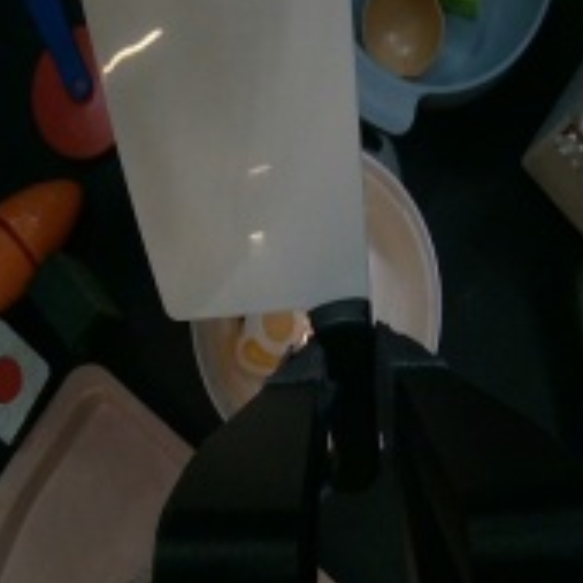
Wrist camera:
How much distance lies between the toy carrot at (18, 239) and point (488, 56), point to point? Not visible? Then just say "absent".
26.6 cm.
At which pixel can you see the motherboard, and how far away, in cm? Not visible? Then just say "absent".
absent
